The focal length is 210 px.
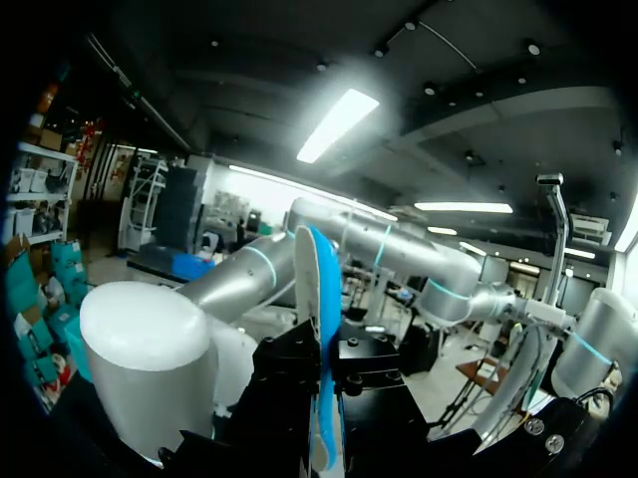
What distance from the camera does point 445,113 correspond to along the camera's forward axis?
165.6 centimetres

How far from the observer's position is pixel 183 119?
303.5cm

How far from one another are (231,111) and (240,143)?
139.9 cm

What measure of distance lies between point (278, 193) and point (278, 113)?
2191 millimetres

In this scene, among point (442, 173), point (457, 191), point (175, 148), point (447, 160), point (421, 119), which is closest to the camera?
point (421, 119)

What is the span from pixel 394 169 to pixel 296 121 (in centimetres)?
205.1

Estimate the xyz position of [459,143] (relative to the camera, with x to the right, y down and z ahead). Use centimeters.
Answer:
(193.3, -146.5, 234.0)

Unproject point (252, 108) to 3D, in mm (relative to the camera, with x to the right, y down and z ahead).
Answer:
(-1225, -2316, 2857)

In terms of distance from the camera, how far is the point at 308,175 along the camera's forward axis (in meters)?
4.816

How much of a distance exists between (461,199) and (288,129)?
3752mm

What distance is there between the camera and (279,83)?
2129mm

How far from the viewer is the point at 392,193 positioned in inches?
203.84

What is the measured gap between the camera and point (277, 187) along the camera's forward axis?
15.883ft

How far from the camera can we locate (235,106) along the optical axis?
112.04 inches

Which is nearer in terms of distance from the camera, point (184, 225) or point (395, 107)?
point (184, 225)

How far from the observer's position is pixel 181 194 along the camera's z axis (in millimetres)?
1445

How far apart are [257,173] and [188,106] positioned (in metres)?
2.365

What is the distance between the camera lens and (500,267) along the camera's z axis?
431.7 cm

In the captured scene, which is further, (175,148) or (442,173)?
(175,148)

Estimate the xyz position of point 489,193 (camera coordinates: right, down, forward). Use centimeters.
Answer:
(321.5, -100.6, 310.1)

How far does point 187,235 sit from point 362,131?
2704mm

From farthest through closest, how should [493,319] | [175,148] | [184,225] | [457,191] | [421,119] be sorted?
[175,148] → [457,191] → [421,119] → [184,225] → [493,319]

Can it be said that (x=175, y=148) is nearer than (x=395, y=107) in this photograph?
No
